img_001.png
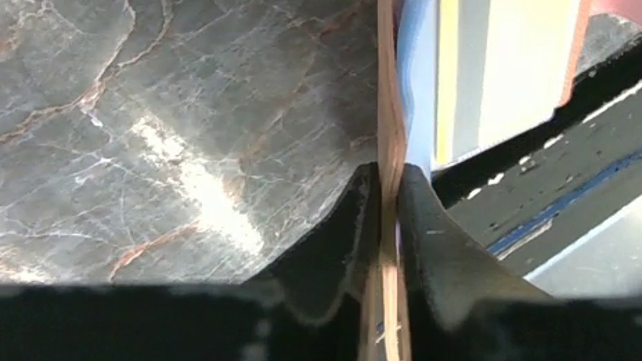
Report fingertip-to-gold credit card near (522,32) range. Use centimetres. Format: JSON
{"result_cm": 8.8}

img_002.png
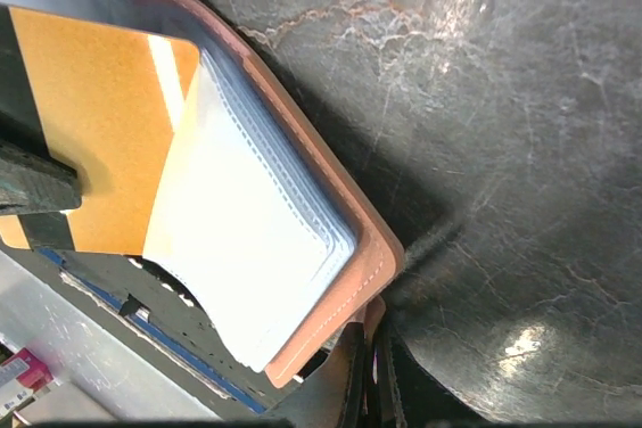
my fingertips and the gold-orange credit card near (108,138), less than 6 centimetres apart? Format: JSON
{"result": false}

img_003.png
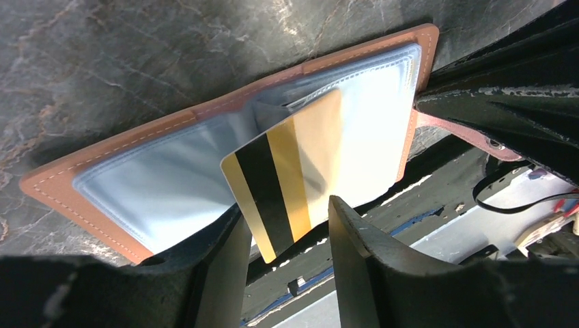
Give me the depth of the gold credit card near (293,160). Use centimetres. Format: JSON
{"result_cm": 12.1}

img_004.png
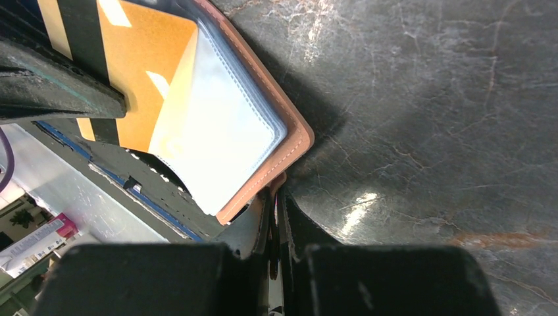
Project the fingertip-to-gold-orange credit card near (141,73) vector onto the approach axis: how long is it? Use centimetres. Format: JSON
{"result_cm": 2.6}

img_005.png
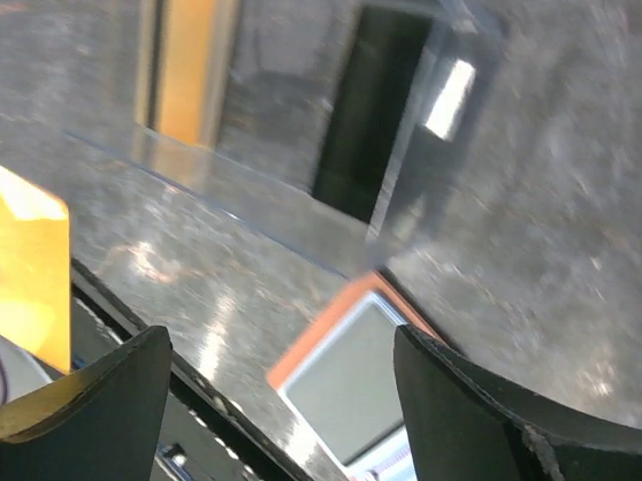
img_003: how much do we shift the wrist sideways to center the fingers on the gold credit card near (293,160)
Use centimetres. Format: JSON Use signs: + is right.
{"right_cm": 0.2}

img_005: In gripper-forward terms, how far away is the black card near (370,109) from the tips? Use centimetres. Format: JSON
{"result_cm": 11.3}

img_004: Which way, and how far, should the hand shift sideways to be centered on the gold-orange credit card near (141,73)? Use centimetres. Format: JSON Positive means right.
{"right_cm": -5.8}

